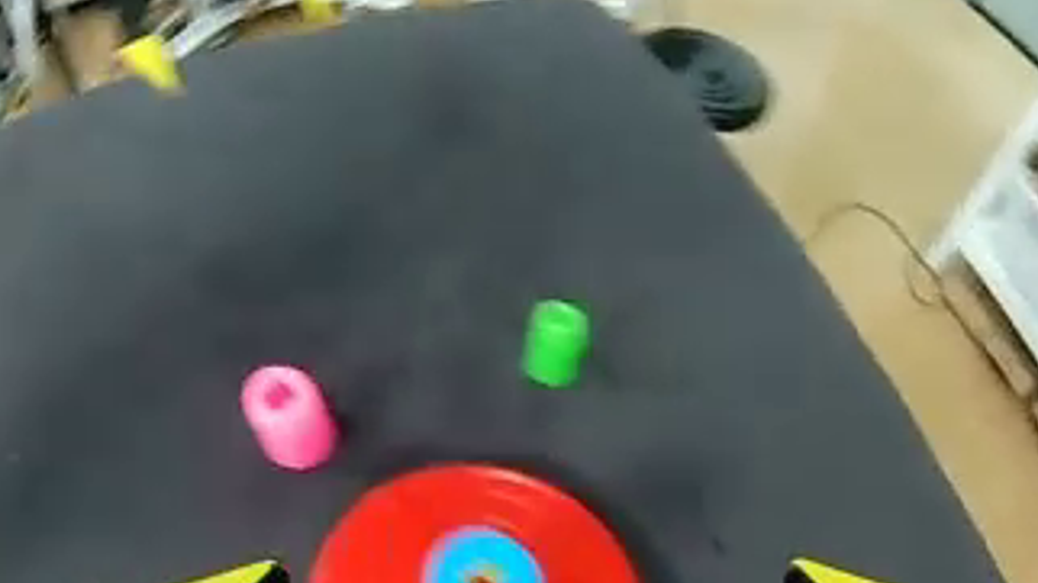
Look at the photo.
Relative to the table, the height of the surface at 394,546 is 22 millimeters.
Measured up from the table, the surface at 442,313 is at 0 millimeters.
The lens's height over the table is 363 millimeters.
